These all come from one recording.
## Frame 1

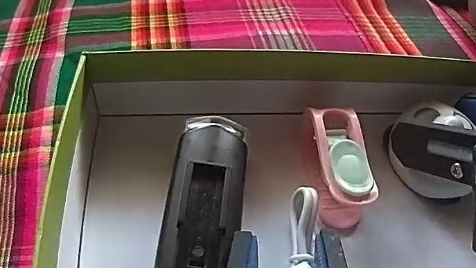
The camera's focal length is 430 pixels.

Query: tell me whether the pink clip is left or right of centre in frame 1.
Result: Right.
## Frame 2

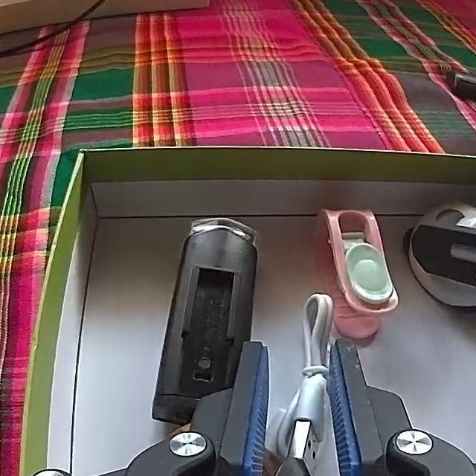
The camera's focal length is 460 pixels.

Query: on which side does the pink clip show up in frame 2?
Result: Right.
